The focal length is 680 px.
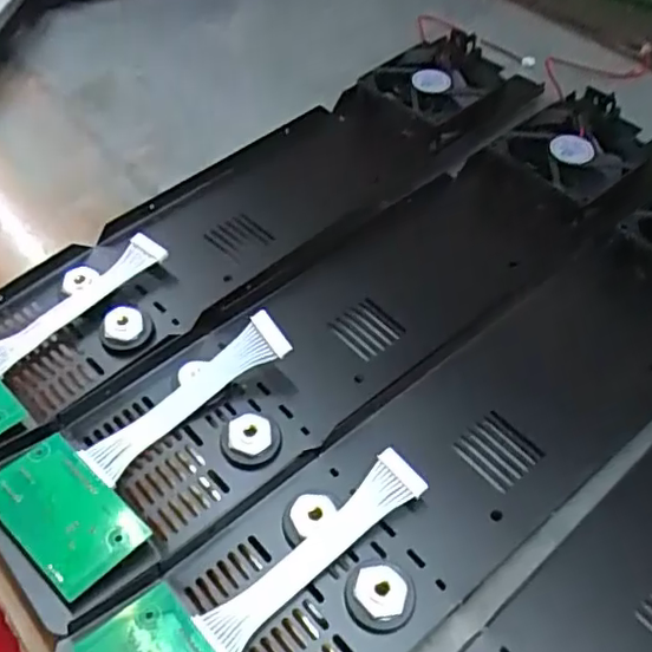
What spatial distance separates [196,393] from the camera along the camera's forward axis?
0.354 metres

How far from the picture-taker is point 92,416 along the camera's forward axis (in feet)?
1.153

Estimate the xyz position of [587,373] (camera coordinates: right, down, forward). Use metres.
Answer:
(0.141, 0.026, 0.373)

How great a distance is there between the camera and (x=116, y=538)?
11.85 inches

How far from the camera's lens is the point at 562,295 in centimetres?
40.7

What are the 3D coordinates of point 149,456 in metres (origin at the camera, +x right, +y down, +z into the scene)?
(-0.089, 0.066, 0.339)

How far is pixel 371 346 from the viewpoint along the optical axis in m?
0.383

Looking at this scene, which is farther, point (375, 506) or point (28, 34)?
point (28, 34)

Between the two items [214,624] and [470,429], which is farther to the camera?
[470,429]

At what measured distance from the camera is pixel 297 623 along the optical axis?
29.3cm

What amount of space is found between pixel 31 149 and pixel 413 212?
0.314 m

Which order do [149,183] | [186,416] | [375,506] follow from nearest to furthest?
[375,506]
[186,416]
[149,183]

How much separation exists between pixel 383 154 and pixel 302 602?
0.296 metres

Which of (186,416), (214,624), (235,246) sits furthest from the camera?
(235,246)

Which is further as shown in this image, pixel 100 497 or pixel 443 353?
pixel 443 353

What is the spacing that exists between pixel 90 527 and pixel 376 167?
11.28 inches

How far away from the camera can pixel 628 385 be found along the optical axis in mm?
368

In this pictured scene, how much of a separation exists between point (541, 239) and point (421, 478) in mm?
192

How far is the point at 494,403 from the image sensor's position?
361 mm

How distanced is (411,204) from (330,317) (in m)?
0.098

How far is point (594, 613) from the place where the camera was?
29.3 cm

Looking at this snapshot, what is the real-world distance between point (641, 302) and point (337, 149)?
0.222 metres

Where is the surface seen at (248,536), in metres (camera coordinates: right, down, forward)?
(-0.036, 0.098, 0.314)
